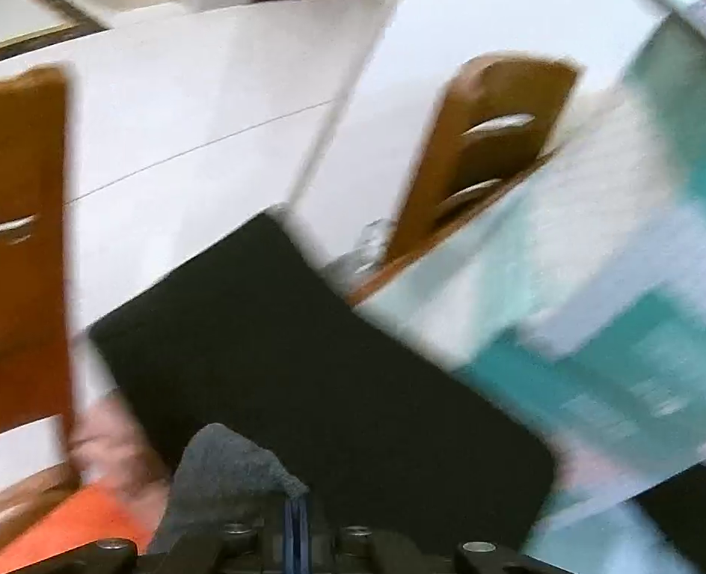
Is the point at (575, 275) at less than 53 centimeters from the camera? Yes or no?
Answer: yes
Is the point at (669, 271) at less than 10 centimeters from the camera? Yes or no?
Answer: no
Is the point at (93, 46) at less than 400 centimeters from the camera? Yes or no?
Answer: yes
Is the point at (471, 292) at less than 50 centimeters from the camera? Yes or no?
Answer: yes
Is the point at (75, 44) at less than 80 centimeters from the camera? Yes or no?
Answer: no
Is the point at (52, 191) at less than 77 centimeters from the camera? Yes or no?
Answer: yes
